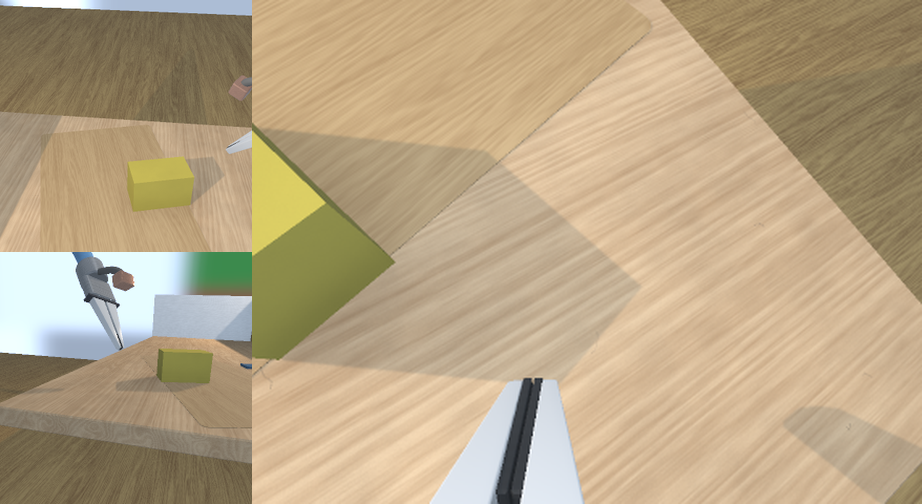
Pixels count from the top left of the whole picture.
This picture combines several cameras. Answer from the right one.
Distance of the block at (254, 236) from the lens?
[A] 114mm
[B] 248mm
A
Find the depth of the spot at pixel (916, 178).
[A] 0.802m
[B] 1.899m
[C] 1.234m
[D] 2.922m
C
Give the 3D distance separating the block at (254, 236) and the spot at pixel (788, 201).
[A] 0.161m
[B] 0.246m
B
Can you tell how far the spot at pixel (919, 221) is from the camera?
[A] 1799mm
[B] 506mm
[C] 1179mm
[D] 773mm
C
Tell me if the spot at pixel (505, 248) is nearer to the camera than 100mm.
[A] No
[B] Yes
A
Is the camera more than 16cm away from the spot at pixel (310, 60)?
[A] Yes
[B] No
A
